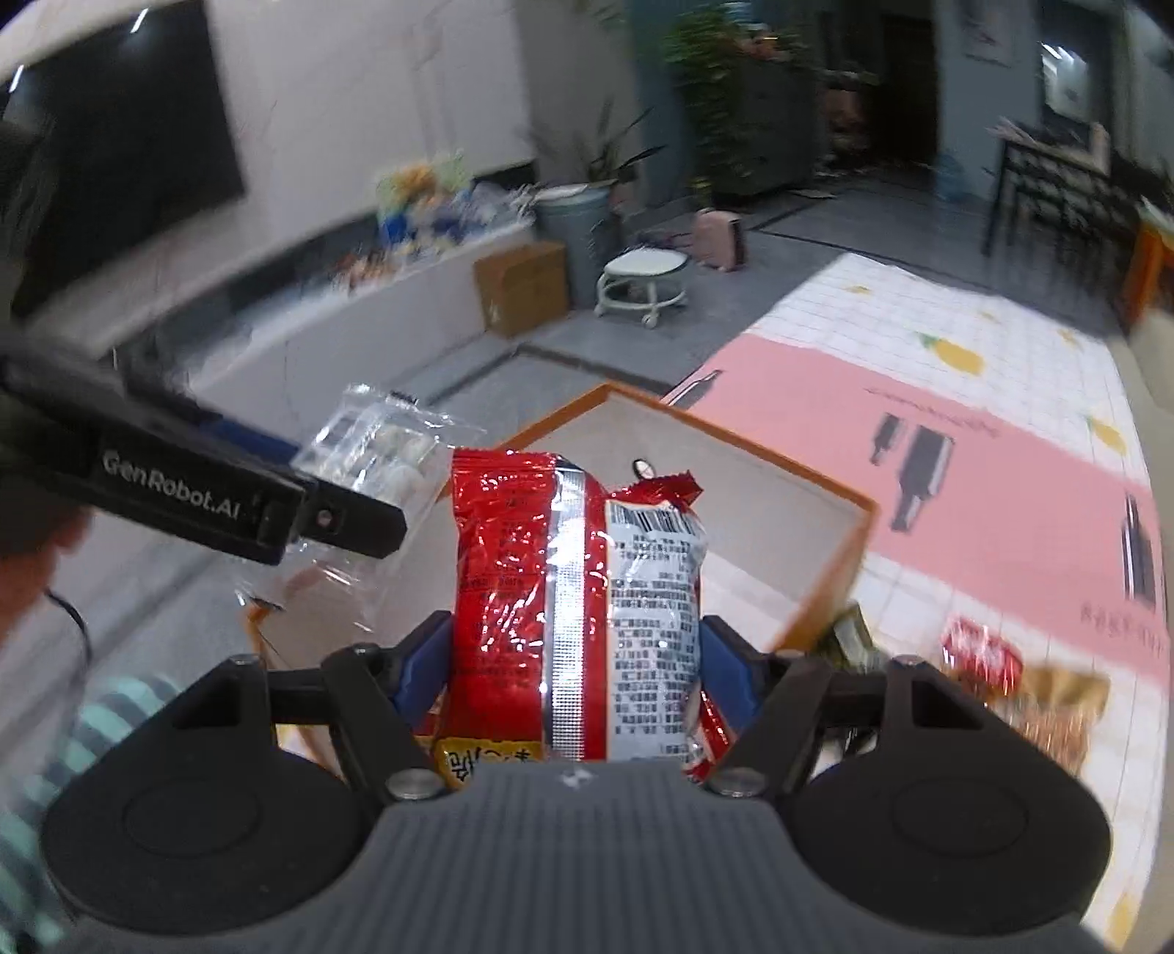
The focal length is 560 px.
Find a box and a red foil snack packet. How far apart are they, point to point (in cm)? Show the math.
Box: at (519, 282), depth ≈ 160.9 cm
Red foil snack packet: at (577, 650), depth ≈ 12.1 cm
Gap across the image ≈ 71.4 cm
Depth gap = 160.9 − 12.1 = 148.8 cm
Total distance = √(gap across the image² + depth gap²) = √(71.4² + 148.8²) = 165.0 cm
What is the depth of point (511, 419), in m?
1.317
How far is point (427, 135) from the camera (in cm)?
154.2
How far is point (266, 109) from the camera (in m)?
1.100
